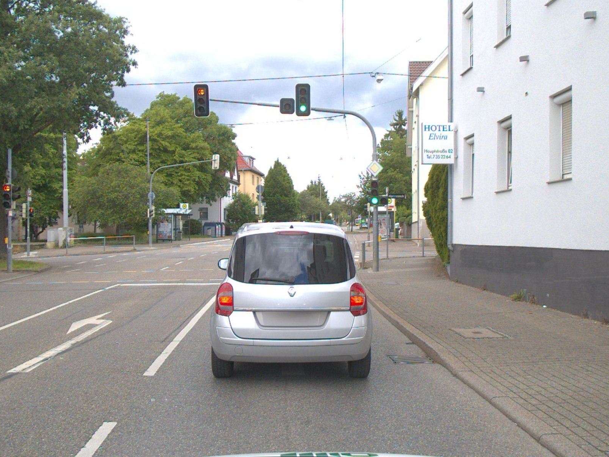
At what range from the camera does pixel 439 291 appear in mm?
13629

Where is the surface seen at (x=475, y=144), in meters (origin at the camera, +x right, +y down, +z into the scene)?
(4.02, -1.89, 14.44)

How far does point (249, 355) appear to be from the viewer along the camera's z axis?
5.85 metres

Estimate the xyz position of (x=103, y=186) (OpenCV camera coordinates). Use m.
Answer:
(-16.61, -3.35, 50.62)

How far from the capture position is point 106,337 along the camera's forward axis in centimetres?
861

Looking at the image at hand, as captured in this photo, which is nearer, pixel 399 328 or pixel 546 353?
pixel 546 353

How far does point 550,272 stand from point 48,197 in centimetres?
5385

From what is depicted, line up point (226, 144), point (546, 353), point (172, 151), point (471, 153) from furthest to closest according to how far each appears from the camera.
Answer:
point (226, 144), point (172, 151), point (471, 153), point (546, 353)

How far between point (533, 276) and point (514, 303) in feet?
1.91

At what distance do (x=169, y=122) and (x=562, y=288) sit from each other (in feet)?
185

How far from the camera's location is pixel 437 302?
11.9 m

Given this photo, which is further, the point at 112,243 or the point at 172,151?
the point at 172,151

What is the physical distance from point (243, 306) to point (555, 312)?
625 centimetres

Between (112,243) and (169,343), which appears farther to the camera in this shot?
(112,243)

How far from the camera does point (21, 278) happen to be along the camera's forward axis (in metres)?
20.1

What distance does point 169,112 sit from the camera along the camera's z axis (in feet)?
222

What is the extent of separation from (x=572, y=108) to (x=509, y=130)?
284 centimetres

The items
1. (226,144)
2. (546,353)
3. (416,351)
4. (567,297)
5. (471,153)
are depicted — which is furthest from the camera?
(226,144)

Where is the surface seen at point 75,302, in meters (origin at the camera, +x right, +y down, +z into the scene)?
(-4.86, 1.49, 12.98)

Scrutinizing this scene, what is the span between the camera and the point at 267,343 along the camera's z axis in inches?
226

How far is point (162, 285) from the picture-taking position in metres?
16.6

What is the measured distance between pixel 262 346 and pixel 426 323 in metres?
4.18

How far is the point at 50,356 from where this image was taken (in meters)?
7.32
